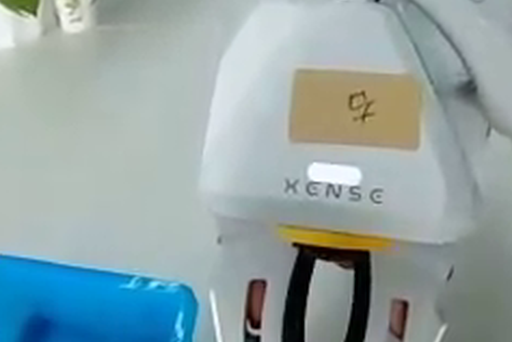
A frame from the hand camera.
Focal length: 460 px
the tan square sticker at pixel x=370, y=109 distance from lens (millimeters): 88
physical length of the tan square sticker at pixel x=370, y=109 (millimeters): 26
